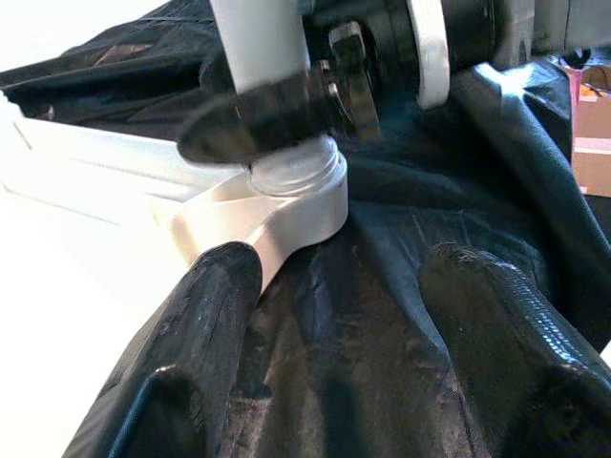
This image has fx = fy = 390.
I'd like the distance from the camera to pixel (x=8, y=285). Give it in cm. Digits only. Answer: 20.8
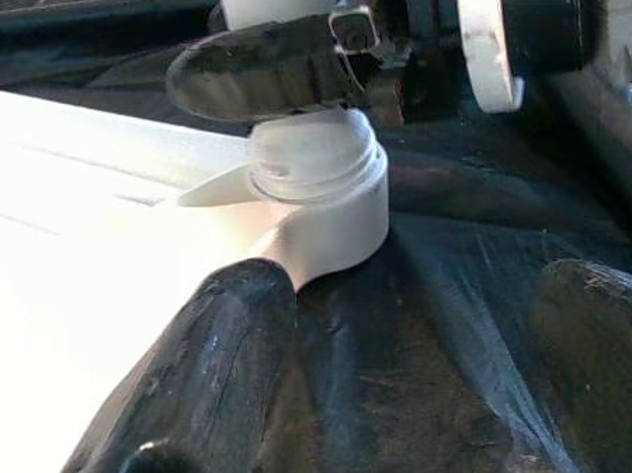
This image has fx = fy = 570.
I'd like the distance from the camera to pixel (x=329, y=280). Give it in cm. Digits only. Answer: 22.2
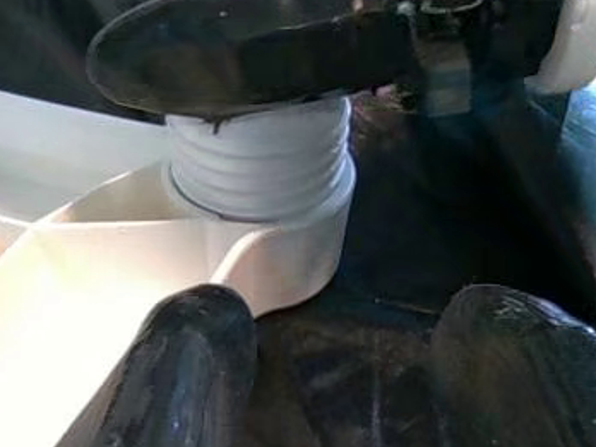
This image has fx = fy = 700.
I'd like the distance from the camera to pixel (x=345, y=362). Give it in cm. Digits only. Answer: 19.3
